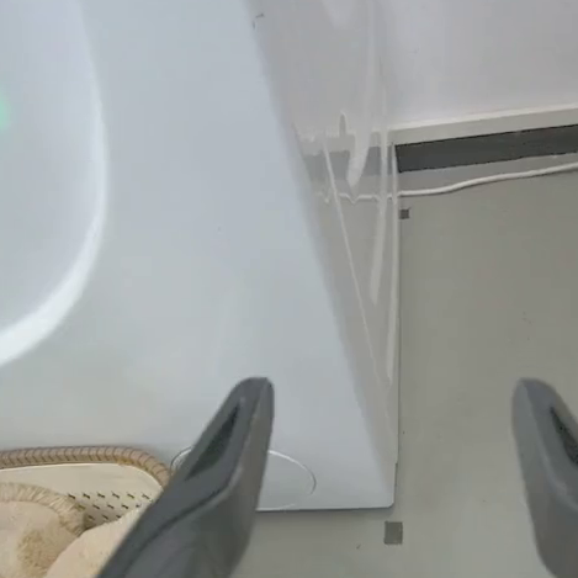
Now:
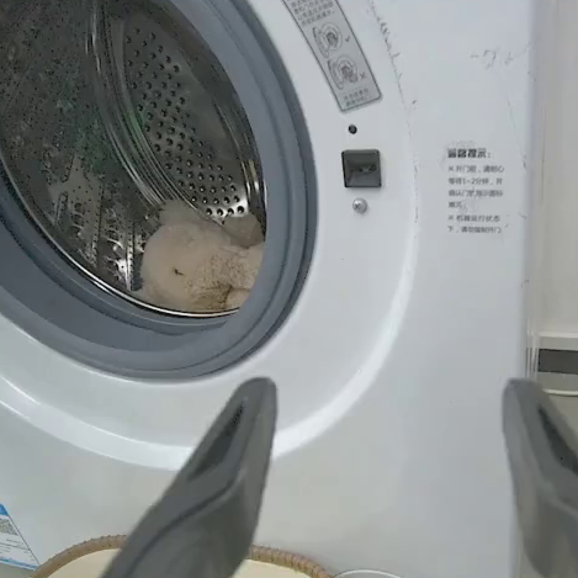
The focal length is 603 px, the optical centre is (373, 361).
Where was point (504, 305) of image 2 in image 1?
[237, 60]
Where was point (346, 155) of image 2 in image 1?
out of view
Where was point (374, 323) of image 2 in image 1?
[79, 130]
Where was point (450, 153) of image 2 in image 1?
out of view
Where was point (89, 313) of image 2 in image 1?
out of view
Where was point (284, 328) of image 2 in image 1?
out of view
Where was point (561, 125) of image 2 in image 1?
out of view
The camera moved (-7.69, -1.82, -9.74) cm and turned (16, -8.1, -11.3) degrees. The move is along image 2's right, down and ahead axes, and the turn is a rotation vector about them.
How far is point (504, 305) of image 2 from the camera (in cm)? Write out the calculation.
Match in image 1: (237, 60)
Lens distortion: small
With the camera's turn undone = (237, 60) rotated by (-16, 8.1, 11.3) degrees = (372, 241)
Shift in x = 372 − 504 = -132 px
Pixels from centre = 372 − 373 = -1 px
Depth = (focal length × move right − pixels from centre × move ahead) ÷ shift = (603 × (-7.69) − (-1) × (-9.74)) ÷ (-132) = (-4637.07 − 9.74) ÷ (-132) = -4646.81 ÷ (-132) = 35.2 cm
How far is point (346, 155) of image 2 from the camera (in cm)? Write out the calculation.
Match in image 1: out of view, so can't triangulate
Depth ≈ 34.8 cm
